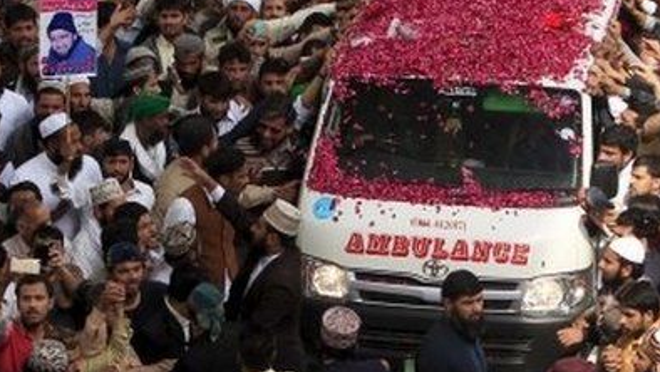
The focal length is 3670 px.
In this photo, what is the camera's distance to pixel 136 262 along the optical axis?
17202 mm

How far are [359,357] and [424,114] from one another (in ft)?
5.34

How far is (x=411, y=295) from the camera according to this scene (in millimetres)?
18695

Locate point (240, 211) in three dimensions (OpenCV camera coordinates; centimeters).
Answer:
(-47, 14, 1932)

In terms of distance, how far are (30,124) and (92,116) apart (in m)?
0.70

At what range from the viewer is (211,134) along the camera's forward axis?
19795mm

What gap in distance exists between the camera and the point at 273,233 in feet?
61.8

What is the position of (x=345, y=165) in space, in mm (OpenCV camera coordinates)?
(83, -109, 19179)

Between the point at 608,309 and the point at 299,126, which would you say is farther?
the point at 299,126

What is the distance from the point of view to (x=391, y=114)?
63.5 ft

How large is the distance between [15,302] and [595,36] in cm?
421

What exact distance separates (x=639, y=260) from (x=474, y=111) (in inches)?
66.1

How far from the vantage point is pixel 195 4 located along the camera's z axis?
2278 centimetres

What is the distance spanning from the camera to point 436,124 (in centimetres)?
1925

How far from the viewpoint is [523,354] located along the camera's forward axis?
61.2ft

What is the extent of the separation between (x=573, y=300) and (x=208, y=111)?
3.05 metres

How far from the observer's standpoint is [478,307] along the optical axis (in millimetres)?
16733

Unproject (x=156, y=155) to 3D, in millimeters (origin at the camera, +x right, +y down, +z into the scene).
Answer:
(-952, -170, 20178)

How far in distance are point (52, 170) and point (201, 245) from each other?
35.2 inches

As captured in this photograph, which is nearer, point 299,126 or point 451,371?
point 451,371
